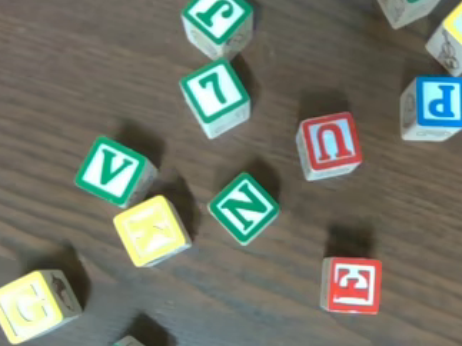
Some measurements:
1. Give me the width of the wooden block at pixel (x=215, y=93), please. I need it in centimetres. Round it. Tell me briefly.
Around 3cm across.
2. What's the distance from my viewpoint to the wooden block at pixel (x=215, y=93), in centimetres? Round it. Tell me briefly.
26cm.
